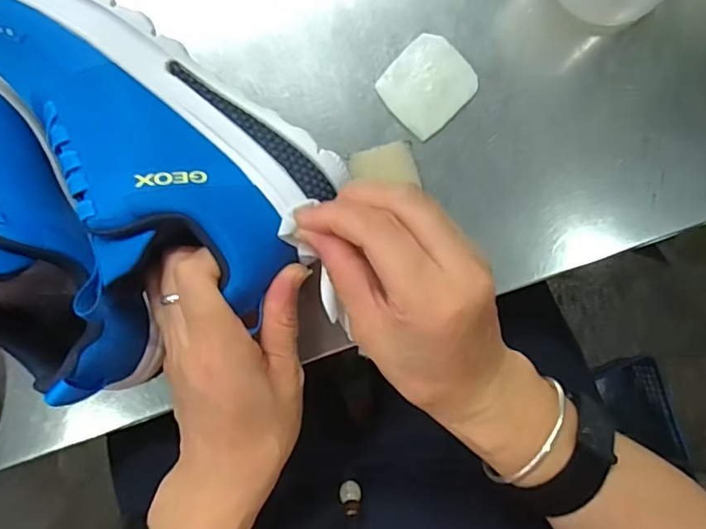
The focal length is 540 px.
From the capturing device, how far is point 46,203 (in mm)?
277

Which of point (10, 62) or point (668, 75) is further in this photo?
point (668, 75)

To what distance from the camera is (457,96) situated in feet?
1.050

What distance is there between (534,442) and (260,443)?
13.2 centimetres

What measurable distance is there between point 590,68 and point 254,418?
278 mm

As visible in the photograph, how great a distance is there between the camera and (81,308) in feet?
0.835

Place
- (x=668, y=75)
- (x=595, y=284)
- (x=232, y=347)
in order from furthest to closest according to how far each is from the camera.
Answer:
(x=595, y=284) → (x=668, y=75) → (x=232, y=347)

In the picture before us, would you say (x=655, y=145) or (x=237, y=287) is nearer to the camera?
(x=237, y=287)

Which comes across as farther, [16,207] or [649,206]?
[649,206]

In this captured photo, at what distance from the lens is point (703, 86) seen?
12.51 inches

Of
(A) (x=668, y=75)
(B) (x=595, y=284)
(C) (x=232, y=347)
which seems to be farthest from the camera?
(B) (x=595, y=284)

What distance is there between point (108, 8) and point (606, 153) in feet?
0.916

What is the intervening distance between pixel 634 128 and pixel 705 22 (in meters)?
0.075

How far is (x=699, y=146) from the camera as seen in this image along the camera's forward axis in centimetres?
31.8

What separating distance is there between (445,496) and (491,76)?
25.9cm

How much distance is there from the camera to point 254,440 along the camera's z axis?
259mm

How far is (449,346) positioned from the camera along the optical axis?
0.227m

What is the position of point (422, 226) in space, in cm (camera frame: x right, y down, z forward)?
(3.0, -1.7, 23.1)

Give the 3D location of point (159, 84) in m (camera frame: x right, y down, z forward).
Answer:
(-0.088, -0.083, 0.254)

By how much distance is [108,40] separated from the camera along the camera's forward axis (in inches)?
9.90

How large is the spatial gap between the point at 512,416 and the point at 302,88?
0.224 metres

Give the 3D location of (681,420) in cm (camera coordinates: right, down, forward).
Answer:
(70.2, 33.3, 109.6)

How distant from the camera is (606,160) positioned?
12.68 inches
